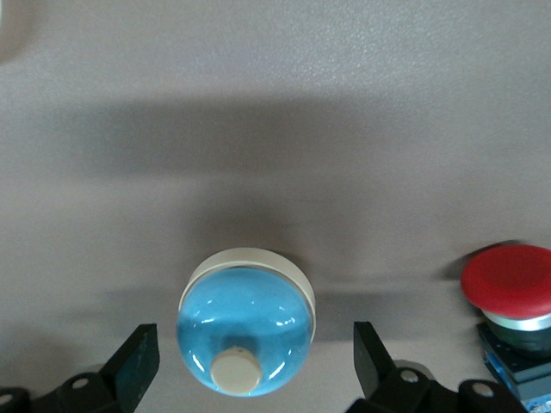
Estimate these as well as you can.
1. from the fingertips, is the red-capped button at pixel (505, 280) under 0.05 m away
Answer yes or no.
No.
